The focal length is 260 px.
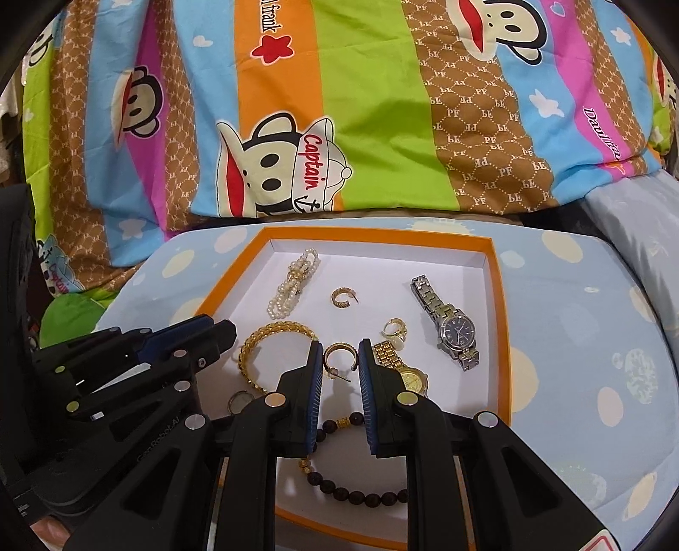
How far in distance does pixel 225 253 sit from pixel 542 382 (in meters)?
0.326

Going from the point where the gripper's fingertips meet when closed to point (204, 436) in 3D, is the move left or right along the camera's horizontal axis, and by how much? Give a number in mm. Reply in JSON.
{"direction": "left", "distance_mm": 41}

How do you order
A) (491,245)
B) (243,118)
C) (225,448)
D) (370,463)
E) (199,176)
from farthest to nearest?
(199,176), (243,118), (491,245), (370,463), (225,448)

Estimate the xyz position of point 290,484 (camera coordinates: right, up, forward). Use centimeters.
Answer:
(-2.8, -11.0, 11.3)

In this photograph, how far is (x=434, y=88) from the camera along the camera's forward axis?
0.271 metres

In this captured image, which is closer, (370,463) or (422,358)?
(370,463)

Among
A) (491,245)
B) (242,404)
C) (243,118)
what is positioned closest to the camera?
(242,404)

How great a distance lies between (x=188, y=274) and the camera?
27.3 cm

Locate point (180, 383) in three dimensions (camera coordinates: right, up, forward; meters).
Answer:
(-0.059, -0.036, 0.080)

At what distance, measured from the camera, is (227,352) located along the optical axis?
7.32 inches

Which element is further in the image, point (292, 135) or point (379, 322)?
point (292, 135)

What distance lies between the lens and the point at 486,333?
158 millimetres

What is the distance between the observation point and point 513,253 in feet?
0.680

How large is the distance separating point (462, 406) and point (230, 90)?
1.574 ft

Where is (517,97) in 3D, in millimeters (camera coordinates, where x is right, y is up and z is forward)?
(261, 280, 247)

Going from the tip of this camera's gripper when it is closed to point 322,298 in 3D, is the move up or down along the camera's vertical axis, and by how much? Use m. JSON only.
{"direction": "up", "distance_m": 0.026}

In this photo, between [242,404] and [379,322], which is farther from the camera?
[379,322]

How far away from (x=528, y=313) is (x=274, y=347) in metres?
0.192

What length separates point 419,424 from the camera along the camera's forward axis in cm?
6.6

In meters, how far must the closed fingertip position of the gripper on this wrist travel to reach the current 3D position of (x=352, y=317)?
0.063

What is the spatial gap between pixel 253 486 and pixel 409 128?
0.388m

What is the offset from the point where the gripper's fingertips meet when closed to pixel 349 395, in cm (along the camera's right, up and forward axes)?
(0.4, -3.1, 2.1)

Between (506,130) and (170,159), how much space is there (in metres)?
0.602

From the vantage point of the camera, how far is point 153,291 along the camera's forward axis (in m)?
0.268

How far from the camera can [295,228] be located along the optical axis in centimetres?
24.0

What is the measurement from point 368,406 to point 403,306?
0.117 metres

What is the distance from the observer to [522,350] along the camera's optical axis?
0.143 meters
